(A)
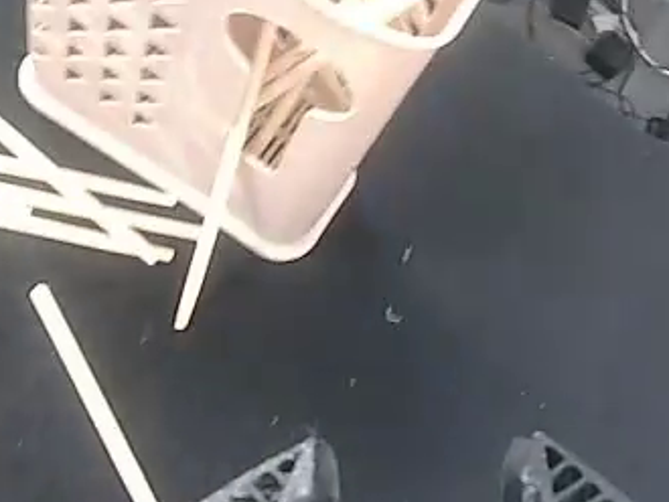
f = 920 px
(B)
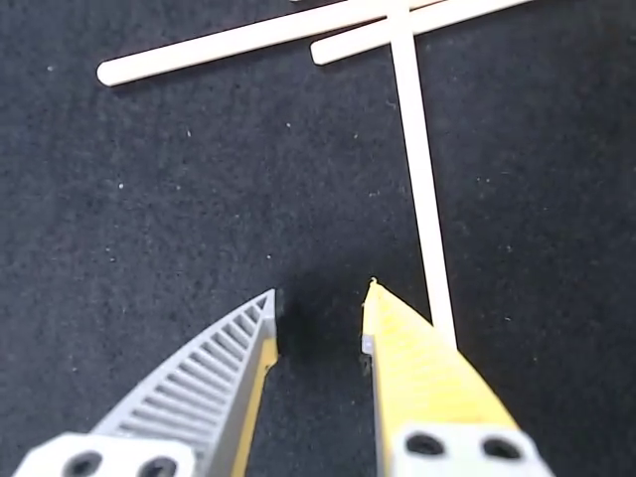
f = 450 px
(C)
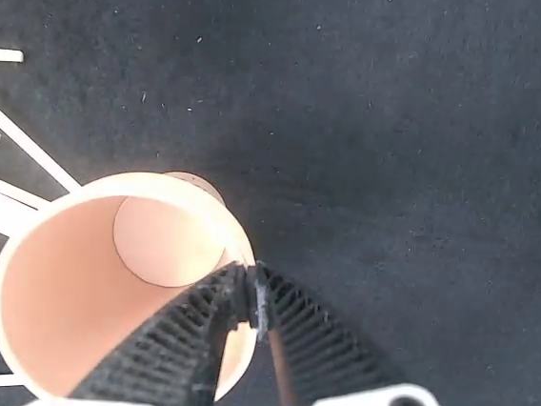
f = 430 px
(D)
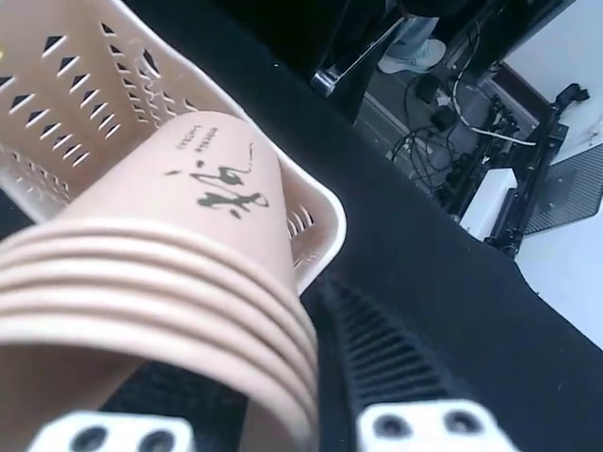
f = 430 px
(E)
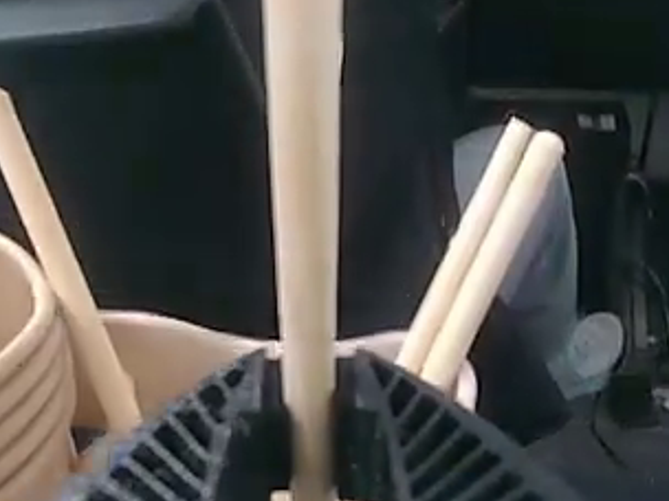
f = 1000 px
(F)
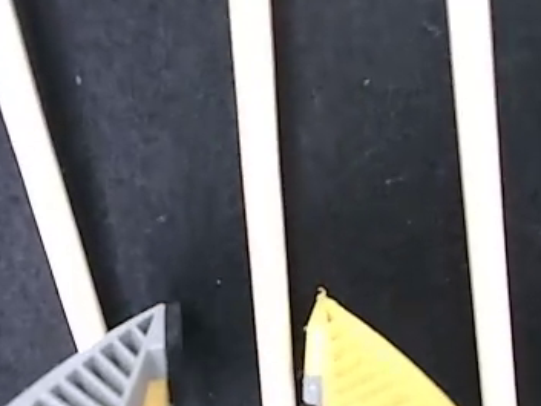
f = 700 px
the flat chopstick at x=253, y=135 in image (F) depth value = 11.1 centimeters
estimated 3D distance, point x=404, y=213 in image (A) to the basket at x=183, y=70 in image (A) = 13.8 centimeters
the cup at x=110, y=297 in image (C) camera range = 18.1 centimeters
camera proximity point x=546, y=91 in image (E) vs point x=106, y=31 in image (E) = point x=106, y=31 in image (E)
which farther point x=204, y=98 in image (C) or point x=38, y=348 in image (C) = point x=204, y=98 in image (C)
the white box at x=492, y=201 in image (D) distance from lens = 84.7 centimeters
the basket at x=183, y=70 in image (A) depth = 34.6 centimeters
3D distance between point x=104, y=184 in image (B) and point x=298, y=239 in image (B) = 5.6 centimeters
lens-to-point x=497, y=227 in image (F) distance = 11.6 centimeters
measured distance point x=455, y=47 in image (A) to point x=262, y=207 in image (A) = 16.4 centimeters
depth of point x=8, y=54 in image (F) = 10.2 centimeters
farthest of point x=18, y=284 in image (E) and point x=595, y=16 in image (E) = point x=595, y=16 in image (E)
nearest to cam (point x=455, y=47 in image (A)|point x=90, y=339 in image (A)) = point x=90, y=339 in image (A)
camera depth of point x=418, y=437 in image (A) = 39.8 centimeters
